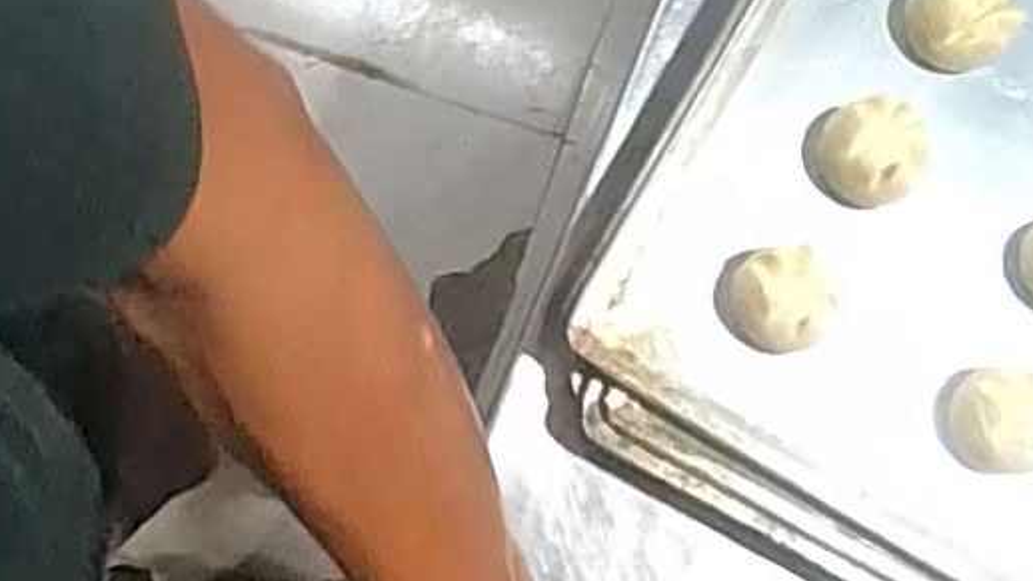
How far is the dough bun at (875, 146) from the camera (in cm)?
44.6
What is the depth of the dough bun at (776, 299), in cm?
42.4
